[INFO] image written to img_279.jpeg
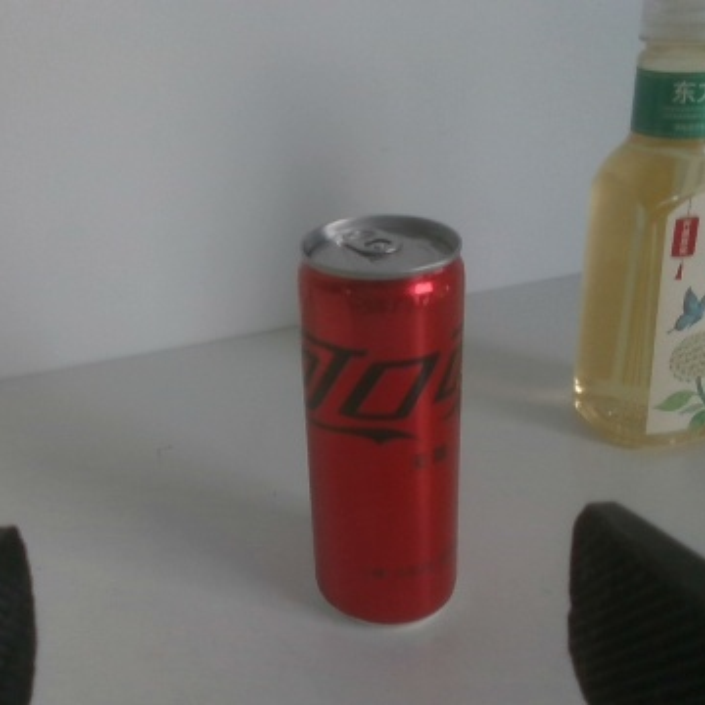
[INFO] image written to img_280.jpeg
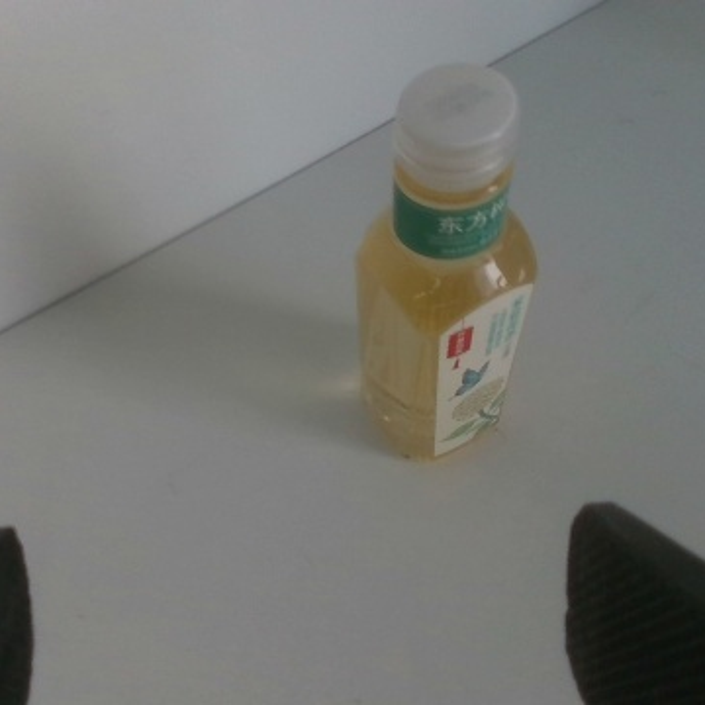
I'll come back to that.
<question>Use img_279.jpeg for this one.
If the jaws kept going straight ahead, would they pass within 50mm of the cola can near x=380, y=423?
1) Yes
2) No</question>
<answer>2</answer>
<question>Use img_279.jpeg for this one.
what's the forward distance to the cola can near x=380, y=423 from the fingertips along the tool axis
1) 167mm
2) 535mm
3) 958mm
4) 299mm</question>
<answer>1</answer>
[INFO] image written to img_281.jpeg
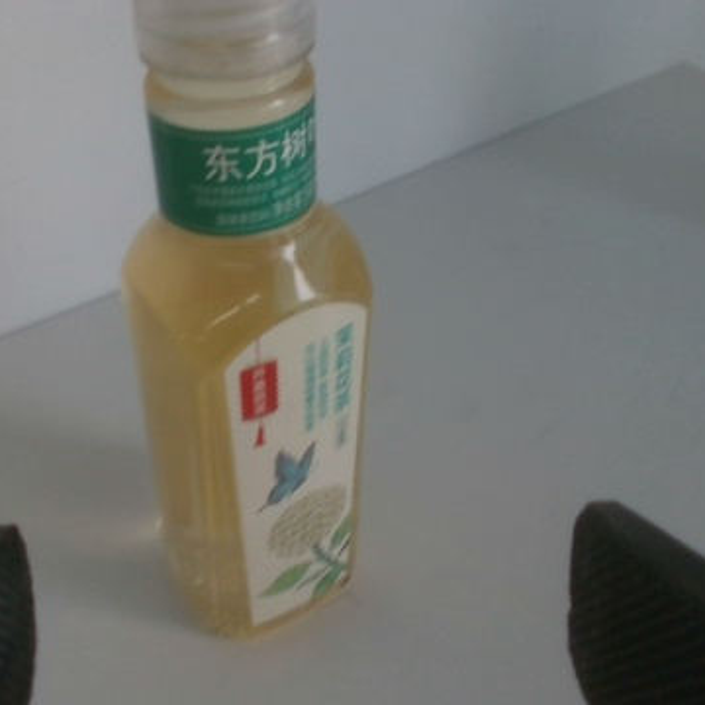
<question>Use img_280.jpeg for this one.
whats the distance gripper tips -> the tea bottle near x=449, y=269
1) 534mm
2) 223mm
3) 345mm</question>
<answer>2</answer>
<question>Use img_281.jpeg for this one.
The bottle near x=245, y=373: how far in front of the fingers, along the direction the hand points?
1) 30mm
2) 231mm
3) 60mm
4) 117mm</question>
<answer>4</answer>
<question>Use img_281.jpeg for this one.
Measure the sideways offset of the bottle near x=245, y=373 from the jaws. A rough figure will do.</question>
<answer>12mm left.</answer>
